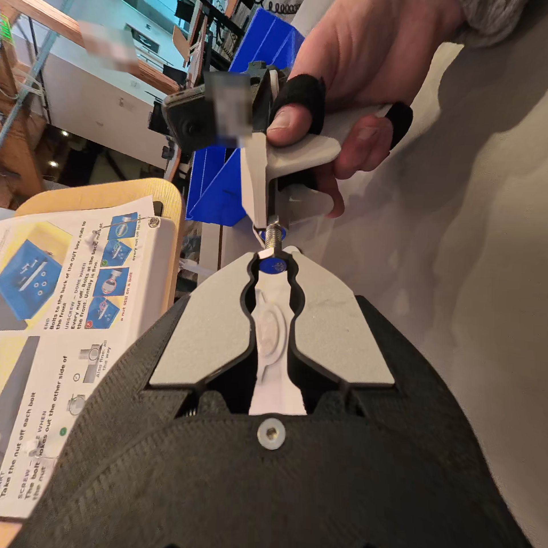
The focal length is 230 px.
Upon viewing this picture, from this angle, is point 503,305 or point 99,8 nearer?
point 503,305

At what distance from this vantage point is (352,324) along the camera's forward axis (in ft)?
0.264

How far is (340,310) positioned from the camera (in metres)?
0.086

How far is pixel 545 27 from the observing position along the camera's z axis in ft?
0.485

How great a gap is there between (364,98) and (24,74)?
6.587 meters

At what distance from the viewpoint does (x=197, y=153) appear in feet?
1.735

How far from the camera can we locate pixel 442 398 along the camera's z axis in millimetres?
59

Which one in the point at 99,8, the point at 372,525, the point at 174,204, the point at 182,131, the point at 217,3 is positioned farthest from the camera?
the point at 99,8

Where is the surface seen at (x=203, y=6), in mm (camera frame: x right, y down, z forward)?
(-932, -3535, 3034)

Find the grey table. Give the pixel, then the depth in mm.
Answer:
[444,267], 171 mm

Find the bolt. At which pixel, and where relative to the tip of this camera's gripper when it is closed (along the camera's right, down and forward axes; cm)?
(273, 237), offset (0.0, -1.1, -1.0)

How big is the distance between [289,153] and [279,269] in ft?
0.230

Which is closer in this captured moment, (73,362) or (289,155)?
(289,155)

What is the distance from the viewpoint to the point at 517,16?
145 mm

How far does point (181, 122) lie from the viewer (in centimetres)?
20.3

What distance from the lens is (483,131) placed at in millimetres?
166

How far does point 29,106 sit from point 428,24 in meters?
7.707

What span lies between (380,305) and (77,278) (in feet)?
1.003

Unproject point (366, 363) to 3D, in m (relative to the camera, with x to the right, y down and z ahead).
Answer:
(0.027, 0.026, 0.068)
